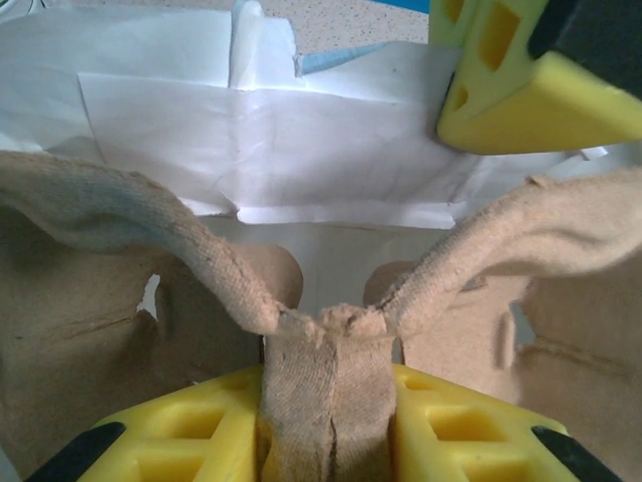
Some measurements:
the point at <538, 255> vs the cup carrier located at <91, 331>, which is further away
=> the cup carrier located at <91, 331>
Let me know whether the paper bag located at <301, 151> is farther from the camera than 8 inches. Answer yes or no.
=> no
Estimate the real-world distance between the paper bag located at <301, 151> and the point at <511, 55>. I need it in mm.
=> ~49 millimeters
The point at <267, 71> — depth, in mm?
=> ~82 millimeters
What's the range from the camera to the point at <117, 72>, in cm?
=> ~8.0 centimeters
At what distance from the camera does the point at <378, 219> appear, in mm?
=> ~116 millimeters
